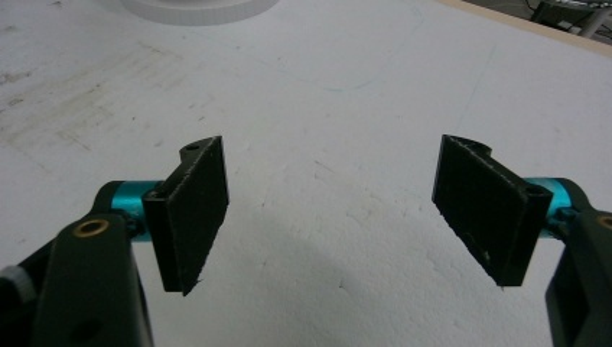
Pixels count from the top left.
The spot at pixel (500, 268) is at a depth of 0.080m.
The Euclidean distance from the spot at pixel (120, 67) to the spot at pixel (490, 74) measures 0.296m.
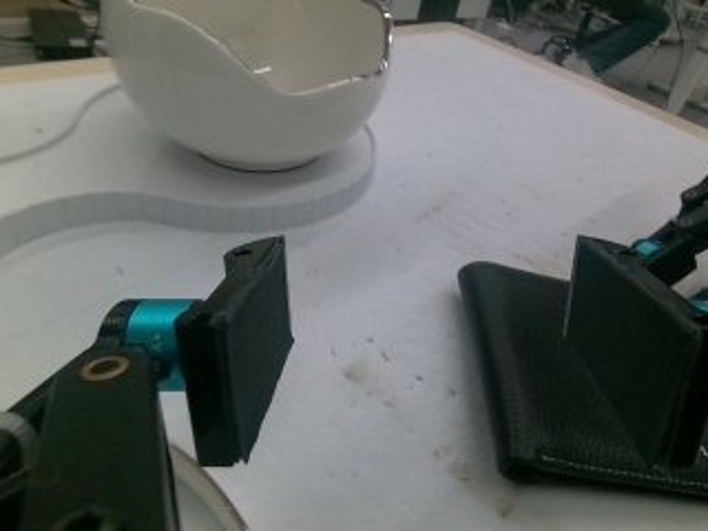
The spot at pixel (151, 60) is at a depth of 0.200m.
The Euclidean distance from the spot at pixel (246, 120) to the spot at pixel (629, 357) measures 0.177m.
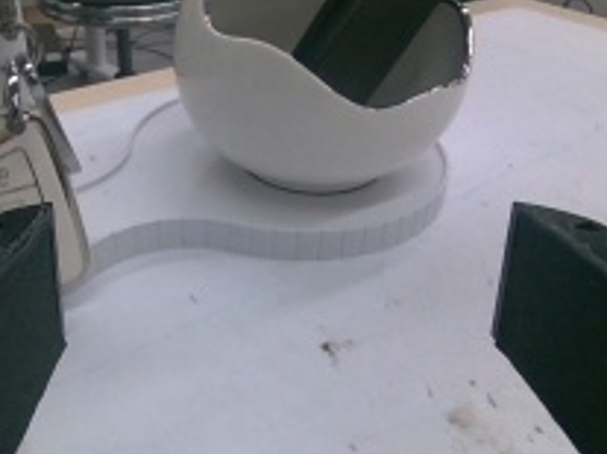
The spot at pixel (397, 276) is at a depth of 0.280m.
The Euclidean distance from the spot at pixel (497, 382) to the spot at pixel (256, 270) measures 0.103m.
